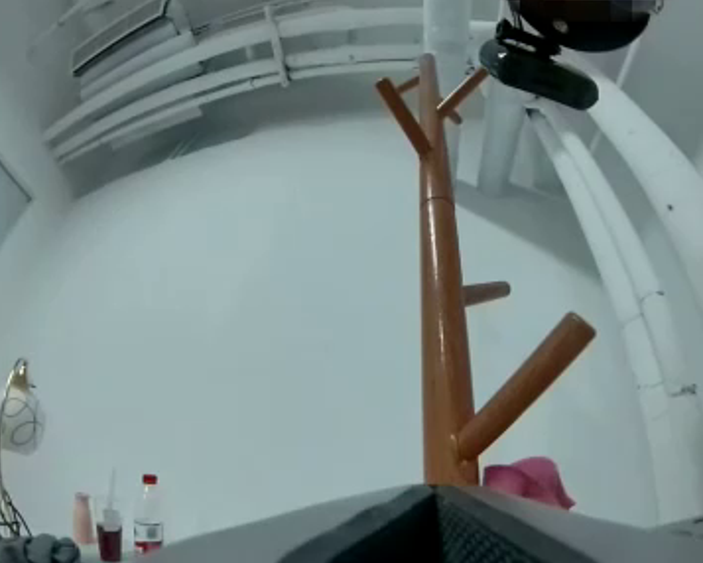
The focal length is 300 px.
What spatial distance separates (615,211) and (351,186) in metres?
0.84

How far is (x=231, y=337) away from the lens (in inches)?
29.55

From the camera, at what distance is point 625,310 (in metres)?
0.33

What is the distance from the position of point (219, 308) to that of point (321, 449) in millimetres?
477

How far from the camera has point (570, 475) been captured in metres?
0.41

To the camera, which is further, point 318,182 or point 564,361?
point 318,182

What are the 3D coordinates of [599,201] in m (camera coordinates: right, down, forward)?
(0.439, -0.174, 0.426)

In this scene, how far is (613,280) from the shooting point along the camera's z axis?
0.36 meters

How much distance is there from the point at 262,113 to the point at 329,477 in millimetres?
1751

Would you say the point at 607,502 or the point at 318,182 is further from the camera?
the point at 318,182

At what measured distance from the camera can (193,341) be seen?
0.76 meters

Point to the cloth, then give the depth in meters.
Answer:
[526,481], 0.113 meters

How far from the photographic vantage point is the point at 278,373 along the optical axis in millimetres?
672

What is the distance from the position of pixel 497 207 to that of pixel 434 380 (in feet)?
3.16

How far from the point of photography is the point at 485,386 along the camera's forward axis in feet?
1.89

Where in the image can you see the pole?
(442,296)

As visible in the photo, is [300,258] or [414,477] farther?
[300,258]

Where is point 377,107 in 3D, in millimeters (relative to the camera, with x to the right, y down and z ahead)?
(95, -909, 1493)

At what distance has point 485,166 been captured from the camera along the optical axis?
92.4 cm
